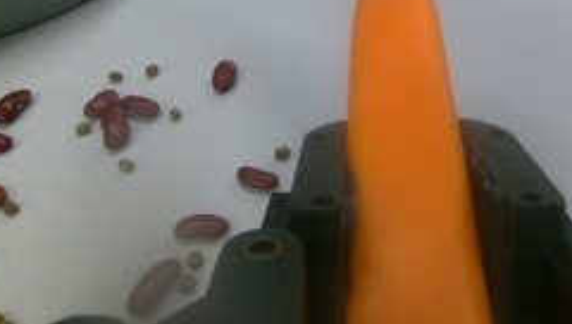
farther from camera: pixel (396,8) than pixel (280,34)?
no

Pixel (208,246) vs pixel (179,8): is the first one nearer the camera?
yes

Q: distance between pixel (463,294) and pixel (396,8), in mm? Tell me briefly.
Around 52 millimeters.

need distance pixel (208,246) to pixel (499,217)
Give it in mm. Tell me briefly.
I get 105 millimeters.

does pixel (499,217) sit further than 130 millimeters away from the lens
no

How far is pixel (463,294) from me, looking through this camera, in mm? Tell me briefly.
71 millimeters.

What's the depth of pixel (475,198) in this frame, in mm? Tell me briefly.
Approximately 80 millimeters.

